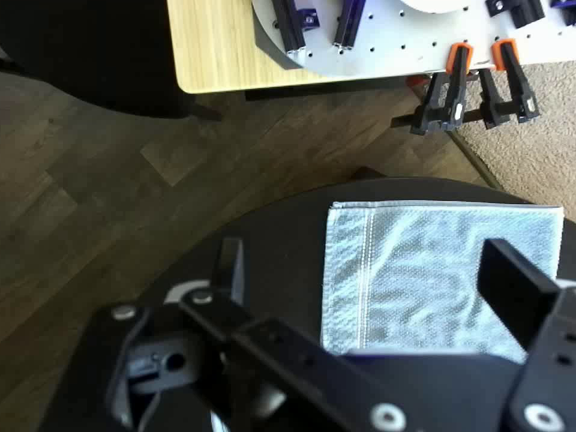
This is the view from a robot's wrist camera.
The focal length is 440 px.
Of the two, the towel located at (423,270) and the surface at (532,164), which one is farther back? the surface at (532,164)
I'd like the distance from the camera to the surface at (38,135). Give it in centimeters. 128.8 cm
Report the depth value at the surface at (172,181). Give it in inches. 51.3 in
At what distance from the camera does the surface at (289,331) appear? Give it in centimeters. 9.6 cm
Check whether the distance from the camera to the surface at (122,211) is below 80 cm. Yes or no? no
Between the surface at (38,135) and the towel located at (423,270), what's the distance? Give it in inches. 46.6 in
